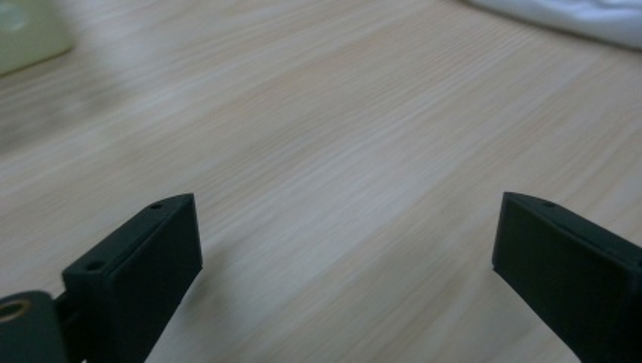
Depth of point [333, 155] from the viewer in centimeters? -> That's 13.7 cm.
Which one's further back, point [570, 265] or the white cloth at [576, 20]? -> Farther: the white cloth at [576, 20]
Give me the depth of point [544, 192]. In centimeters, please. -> 13.5 cm or so.
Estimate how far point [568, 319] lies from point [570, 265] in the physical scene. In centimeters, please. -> Roughly 1.2 cm.
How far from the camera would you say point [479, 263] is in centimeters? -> That's 11.8 cm.
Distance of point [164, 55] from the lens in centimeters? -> Close to 15.8 cm.
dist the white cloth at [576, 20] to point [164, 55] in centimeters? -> It comes to 22.7 cm.
